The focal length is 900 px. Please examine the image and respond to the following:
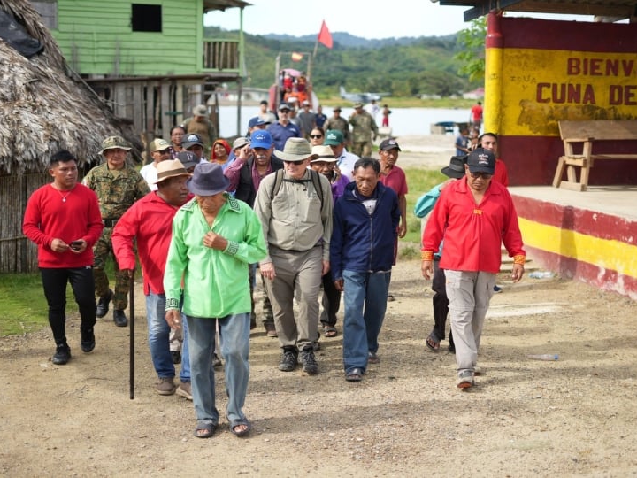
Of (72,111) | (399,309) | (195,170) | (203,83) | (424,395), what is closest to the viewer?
(195,170)

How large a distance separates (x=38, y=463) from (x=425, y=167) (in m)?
21.5

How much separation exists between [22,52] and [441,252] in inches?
310

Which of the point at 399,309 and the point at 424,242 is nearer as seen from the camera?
the point at 424,242

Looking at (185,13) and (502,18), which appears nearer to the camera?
(502,18)

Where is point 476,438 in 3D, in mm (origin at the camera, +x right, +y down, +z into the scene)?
(999, 1262, 5728)

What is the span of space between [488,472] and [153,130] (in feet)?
67.0

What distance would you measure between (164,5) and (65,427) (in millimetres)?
22921

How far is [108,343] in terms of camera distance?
8183mm

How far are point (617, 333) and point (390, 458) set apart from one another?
3823 mm

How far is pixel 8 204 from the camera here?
36.5 ft

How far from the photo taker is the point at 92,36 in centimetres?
2655

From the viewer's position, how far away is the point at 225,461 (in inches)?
211

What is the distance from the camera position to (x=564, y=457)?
5401 millimetres

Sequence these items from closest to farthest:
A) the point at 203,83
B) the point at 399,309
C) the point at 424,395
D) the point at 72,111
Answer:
the point at 424,395 < the point at 399,309 < the point at 72,111 < the point at 203,83

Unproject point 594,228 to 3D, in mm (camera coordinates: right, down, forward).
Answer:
(3055, -113, 10062)

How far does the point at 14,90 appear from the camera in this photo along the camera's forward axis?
37.3ft

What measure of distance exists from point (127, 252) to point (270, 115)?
16811 mm

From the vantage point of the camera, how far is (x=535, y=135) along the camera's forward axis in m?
12.6

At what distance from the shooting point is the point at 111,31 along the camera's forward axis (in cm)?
2673

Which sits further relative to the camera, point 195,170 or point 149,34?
point 149,34

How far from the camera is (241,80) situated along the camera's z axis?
1182 inches

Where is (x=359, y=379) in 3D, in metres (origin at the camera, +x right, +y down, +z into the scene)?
(0.32, 1.08, 6.96)
